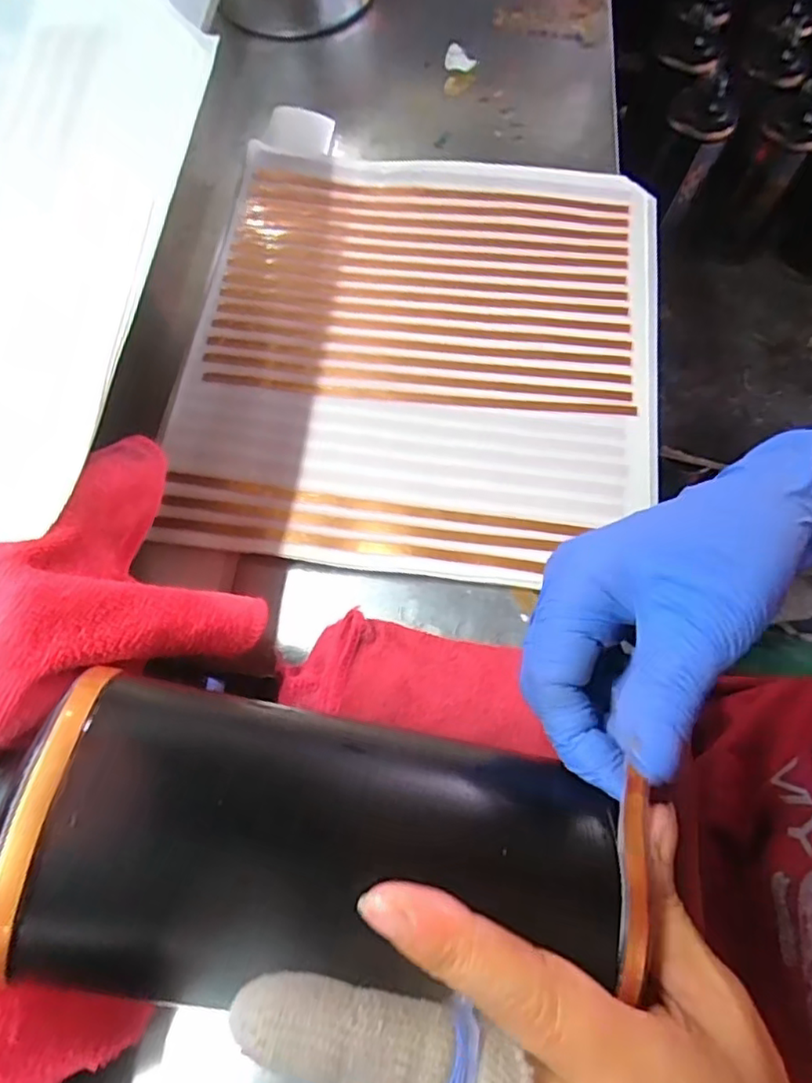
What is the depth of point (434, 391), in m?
0.383
